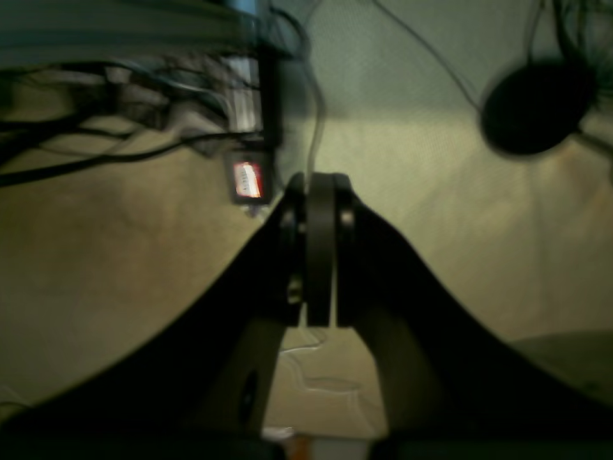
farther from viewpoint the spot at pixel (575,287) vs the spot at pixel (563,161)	the spot at pixel (575,287)
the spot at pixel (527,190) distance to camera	23.1 cm
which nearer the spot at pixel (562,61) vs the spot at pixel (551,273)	the spot at pixel (562,61)
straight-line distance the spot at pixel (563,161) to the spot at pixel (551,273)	8.9 cm
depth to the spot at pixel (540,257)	25.2 cm
